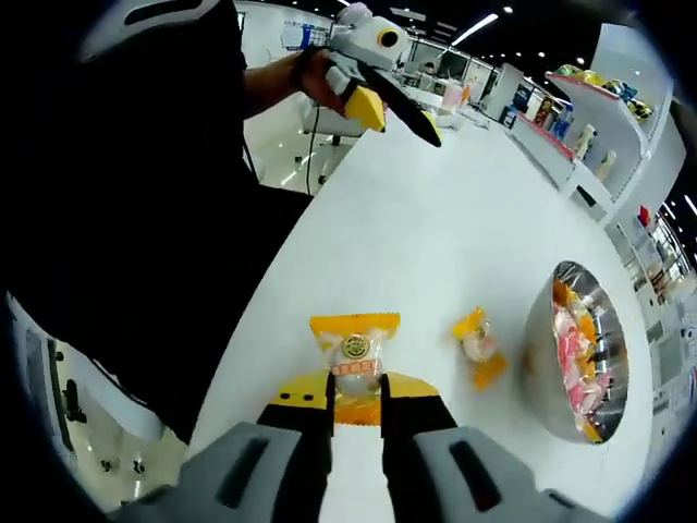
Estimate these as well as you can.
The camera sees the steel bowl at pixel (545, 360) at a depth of 11.6 cm.
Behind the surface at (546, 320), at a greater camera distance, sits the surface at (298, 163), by 153.3 cm.
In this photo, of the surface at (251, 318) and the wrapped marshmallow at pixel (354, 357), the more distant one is the surface at (251, 318).
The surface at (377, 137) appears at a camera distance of 44.5 cm.
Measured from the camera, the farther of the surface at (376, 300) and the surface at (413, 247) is the surface at (413, 247).
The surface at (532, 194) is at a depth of 47.7 cm.
